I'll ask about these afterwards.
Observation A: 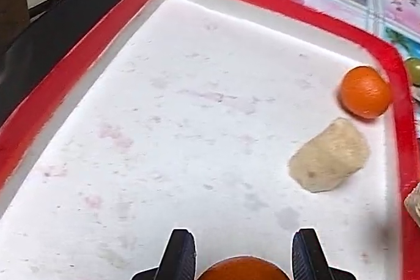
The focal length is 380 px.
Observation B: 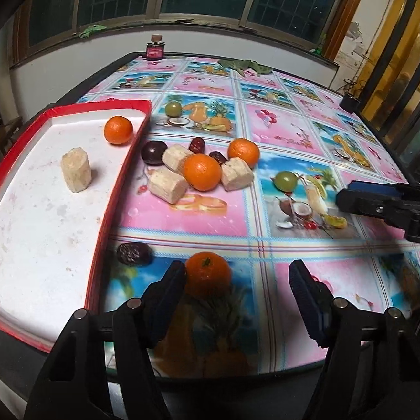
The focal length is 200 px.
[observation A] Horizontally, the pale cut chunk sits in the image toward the right.
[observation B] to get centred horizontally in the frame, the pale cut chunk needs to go right.
